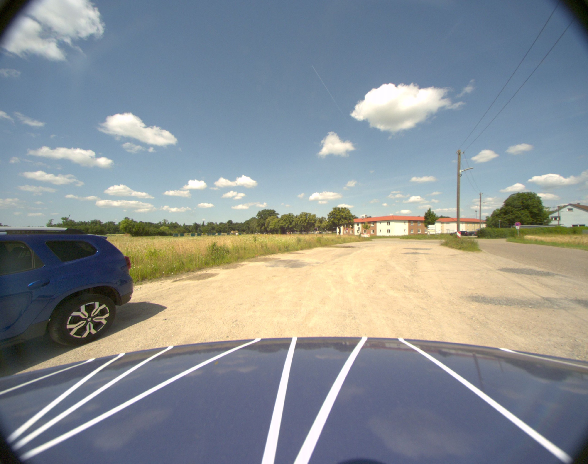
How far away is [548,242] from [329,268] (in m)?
25.9

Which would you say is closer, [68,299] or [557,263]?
[68,299]

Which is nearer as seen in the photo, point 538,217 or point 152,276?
point 152,276

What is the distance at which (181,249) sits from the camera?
35.2 ft

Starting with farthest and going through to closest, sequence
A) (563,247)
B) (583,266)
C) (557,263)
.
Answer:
(563,247)
(557,263)
(583,266)

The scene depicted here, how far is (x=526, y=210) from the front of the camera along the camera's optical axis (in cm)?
7254

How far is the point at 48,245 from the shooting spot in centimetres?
284

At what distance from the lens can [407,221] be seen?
238 ft

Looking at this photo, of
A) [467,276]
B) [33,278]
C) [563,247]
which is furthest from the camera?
[563,247]

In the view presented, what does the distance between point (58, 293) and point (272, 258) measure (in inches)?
432

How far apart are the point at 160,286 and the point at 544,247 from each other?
24.5 meters

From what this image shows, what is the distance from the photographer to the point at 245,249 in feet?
46.0

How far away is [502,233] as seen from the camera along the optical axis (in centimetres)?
4293

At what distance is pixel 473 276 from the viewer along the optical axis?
726cm

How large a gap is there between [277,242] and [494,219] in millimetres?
99170

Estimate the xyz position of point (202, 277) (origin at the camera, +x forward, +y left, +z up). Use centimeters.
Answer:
(828, 371, -173)

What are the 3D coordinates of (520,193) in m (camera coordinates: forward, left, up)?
(75.80, -82.89, 15.13)

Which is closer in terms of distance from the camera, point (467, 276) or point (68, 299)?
point (68, 299)

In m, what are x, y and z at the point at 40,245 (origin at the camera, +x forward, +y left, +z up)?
(2.76, 3.41, -0.15)

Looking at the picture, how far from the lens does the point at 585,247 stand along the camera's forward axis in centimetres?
1365

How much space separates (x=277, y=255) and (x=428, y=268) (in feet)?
30.5

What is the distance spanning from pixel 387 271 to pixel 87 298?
346 inches

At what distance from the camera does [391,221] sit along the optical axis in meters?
70.8
